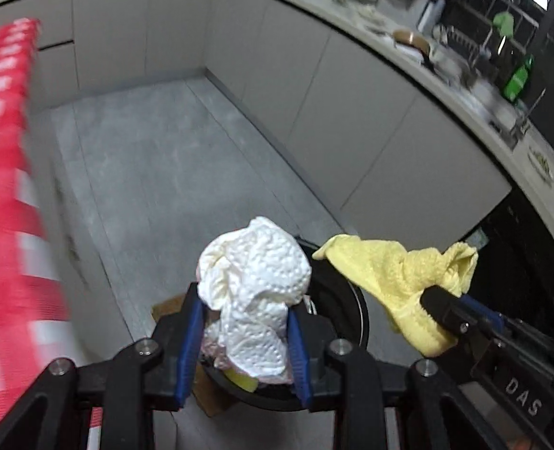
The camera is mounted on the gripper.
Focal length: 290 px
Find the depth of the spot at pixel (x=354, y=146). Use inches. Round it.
44 in
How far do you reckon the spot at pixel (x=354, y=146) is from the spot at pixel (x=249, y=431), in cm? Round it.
112 cm
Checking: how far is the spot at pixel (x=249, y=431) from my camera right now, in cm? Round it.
78 cm
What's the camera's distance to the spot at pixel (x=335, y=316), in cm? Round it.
44 cm
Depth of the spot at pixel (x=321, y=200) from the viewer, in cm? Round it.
142 cm
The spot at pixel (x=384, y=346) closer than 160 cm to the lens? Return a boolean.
True
